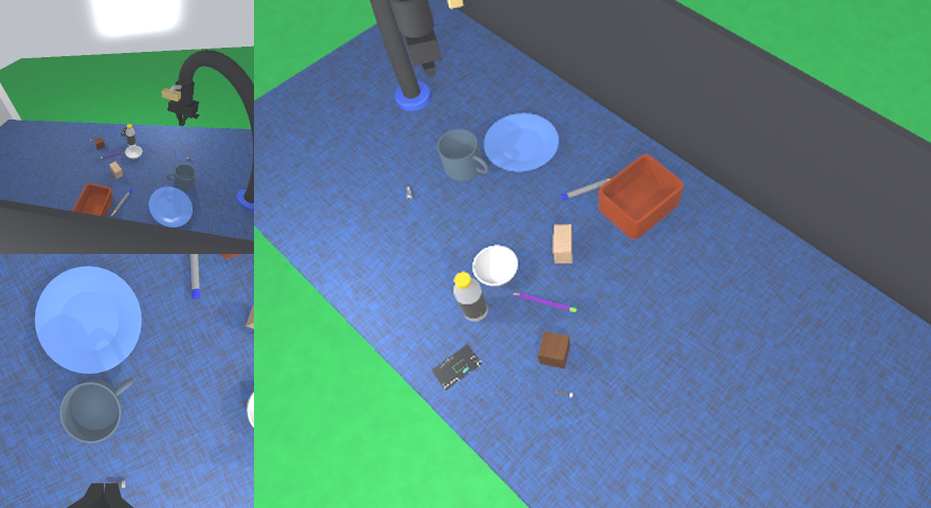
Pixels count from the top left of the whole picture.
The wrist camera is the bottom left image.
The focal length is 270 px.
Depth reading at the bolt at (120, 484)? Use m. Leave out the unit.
0.476
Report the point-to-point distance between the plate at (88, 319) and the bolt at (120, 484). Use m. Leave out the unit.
0.295
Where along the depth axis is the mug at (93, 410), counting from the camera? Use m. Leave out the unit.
0.474
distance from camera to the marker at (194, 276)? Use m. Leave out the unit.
0.458
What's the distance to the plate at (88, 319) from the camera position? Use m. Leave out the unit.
0.467
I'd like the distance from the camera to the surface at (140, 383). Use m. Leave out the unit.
0.478
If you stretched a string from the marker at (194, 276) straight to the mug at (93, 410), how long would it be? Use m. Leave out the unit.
0.291
